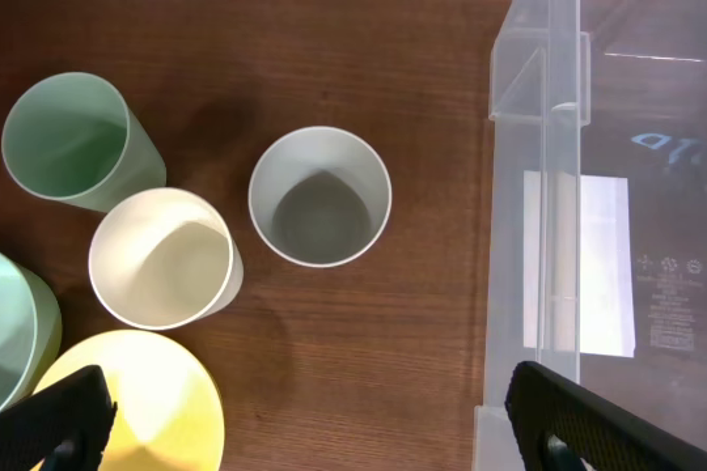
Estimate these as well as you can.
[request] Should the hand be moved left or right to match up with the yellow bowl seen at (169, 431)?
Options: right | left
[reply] left
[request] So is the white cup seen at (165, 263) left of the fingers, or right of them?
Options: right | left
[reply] left
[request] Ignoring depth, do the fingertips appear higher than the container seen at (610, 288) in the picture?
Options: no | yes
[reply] no
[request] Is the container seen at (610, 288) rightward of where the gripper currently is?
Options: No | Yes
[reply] Yes
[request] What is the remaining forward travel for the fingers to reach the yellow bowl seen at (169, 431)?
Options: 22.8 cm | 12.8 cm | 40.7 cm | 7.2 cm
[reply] 12.8 cm
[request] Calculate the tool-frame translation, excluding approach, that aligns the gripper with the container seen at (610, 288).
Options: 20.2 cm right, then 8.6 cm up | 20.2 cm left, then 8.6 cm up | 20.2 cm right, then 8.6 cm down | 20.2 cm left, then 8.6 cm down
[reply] 20.2 cm right, then 8.6 cm down
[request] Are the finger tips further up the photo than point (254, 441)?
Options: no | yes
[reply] yes
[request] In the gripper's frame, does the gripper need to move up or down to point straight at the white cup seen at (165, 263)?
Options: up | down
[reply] down
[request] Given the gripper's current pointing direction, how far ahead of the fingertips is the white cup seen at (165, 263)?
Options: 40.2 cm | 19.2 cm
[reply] 19.2 cm
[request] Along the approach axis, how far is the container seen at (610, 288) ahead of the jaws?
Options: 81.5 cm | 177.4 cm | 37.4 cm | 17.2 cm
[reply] 17.2 cm
